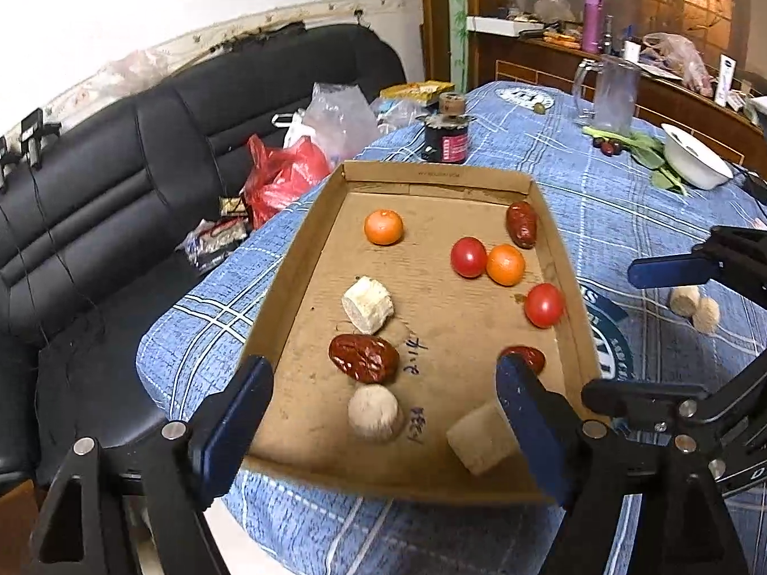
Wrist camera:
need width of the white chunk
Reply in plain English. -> 32 millimetres, roughly.
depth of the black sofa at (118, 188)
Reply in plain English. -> Approximately 766 millimetres.
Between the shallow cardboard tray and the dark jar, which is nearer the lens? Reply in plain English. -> It's the shallow cardboard tray.
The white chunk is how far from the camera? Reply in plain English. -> Estimated at 219 millimetres.
